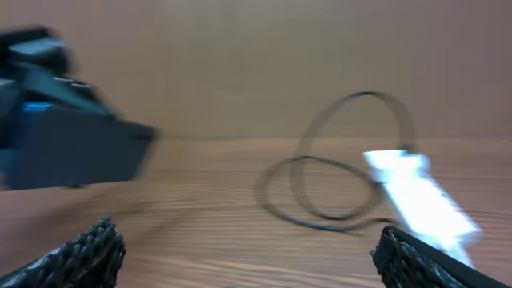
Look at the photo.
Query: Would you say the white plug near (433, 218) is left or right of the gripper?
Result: Easy: right.
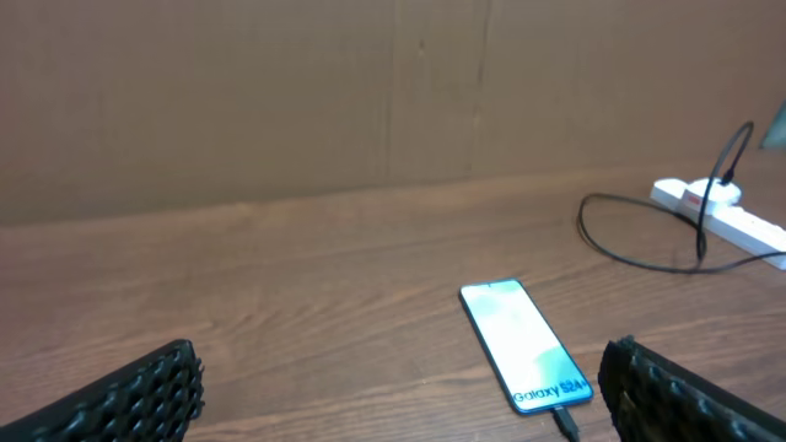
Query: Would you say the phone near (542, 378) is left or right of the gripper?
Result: Easy: right.
